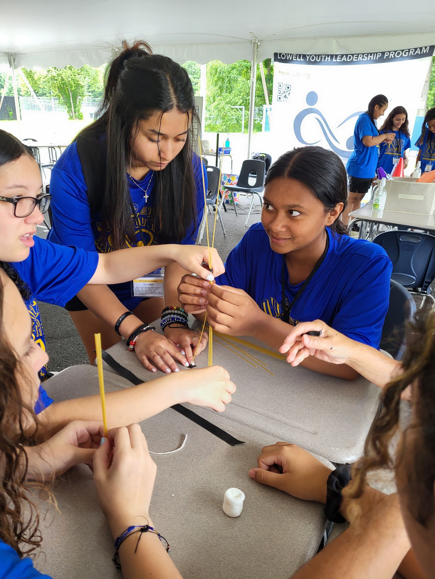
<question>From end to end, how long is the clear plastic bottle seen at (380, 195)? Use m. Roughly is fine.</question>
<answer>around 0.17 meters</answer>
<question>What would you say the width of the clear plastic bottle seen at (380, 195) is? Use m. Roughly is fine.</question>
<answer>around 0.06 meters</answer>
